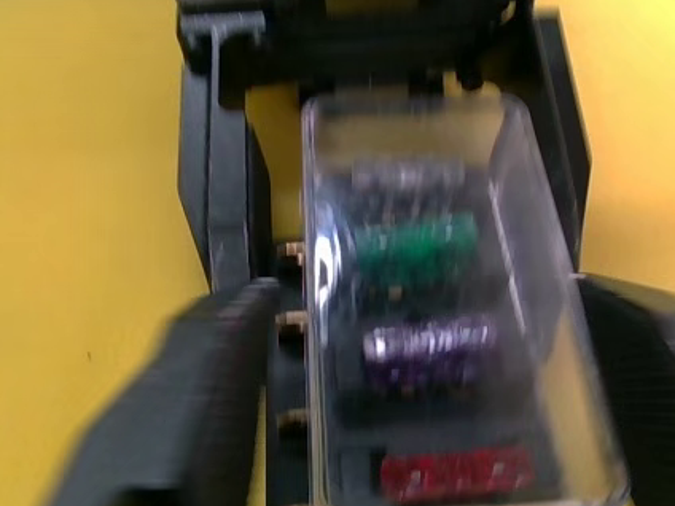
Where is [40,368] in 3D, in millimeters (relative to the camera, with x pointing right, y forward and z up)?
(-58, 124, -23)

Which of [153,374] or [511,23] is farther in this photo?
[511,23]

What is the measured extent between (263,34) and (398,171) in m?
0.046

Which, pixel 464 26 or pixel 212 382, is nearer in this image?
pixel 212 382

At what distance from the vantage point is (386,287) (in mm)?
101

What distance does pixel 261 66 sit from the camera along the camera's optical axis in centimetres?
13.6

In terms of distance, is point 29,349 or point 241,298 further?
point 29,349

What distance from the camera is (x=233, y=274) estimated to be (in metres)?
0.112

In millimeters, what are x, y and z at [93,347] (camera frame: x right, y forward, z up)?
(-49, 126, -19)

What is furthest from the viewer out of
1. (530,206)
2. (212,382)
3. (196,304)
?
(530,206)

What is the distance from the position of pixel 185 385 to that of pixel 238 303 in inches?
0.84

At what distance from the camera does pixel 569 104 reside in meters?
0.125

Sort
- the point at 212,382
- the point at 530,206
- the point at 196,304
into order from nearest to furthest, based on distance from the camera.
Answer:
1. the point at 212,382
2. the point at 196,304
3. the point at 530,206

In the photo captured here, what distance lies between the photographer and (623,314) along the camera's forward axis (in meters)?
0.077

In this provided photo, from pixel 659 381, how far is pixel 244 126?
8.6 cm

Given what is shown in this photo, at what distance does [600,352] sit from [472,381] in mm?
19

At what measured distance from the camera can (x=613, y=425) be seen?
82 millimetres

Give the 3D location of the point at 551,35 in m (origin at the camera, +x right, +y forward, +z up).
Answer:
(0.046, 0.130, 0.047)

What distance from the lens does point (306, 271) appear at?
0.324 ft

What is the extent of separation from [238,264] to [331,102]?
34 mm

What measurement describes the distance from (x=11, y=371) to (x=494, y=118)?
10.5cm

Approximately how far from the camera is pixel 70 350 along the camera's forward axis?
0.412ft

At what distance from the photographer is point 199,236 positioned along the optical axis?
0.115 metres
